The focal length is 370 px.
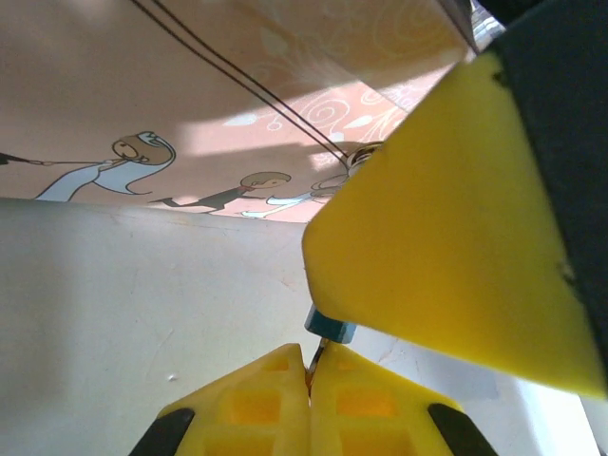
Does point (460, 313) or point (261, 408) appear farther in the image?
point (261, 408)

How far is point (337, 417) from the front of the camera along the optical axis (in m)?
0.061

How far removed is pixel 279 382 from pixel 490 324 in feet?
0.150

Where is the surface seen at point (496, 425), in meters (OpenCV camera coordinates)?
(0.134, 0.138, 0.258)

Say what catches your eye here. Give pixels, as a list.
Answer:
- padlock (330,328)
- key (312,359)

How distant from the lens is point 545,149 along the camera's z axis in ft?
0.123

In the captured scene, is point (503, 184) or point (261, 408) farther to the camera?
point (261, 408)

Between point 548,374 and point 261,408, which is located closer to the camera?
point 548,374

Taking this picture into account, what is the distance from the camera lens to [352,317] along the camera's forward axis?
61 millimetres

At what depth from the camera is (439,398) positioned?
66mm

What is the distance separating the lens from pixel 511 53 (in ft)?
0.131

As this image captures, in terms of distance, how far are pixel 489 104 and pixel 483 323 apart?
2.4 centimetres

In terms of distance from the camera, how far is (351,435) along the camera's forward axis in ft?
0.189

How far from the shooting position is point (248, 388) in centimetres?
7.1

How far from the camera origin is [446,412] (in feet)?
0.200

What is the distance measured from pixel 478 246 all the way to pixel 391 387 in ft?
0.133

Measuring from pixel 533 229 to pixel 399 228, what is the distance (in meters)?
0.017

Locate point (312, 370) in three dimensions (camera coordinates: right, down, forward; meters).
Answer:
(0.002, 0.030, 0.078)
